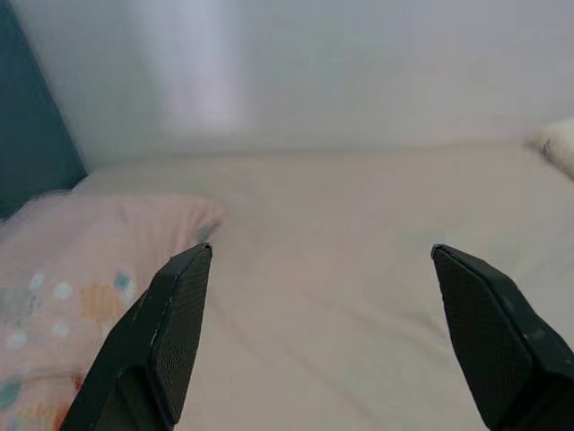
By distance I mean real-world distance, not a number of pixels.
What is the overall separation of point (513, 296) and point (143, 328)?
0.256 ft

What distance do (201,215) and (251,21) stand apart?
0.49 metres

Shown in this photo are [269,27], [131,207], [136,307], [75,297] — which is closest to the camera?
[136,307]

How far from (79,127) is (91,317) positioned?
0.73 meters

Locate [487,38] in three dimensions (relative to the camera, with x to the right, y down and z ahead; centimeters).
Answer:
(47.2, -40.5, 86.0)

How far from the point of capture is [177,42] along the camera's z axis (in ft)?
2.92

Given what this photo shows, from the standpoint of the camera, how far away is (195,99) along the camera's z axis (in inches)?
37.73

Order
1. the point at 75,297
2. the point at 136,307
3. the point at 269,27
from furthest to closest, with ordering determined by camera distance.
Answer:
the point at 269,27 → the point at 75,297 → the point at 136,307

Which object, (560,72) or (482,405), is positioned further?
(560,72)

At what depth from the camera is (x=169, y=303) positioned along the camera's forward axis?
7.7 cm

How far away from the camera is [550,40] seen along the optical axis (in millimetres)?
861

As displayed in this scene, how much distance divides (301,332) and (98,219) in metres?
0.36

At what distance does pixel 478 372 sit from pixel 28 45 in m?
1.12

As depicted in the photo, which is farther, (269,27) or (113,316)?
(269,27)

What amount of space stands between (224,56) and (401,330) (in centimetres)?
74.2

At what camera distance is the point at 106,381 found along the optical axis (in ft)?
0.21

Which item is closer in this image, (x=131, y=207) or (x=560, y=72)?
(x=131, y=207)

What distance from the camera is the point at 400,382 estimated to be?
0.46 meters

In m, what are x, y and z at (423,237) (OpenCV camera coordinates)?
(0.259, 0.051, 0.692)

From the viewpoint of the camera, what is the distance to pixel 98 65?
0.92m

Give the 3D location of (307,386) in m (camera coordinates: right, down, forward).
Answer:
(0.026, 0.225, 0.466)

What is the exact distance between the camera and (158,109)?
3.197 feet

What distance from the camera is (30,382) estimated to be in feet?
1.24
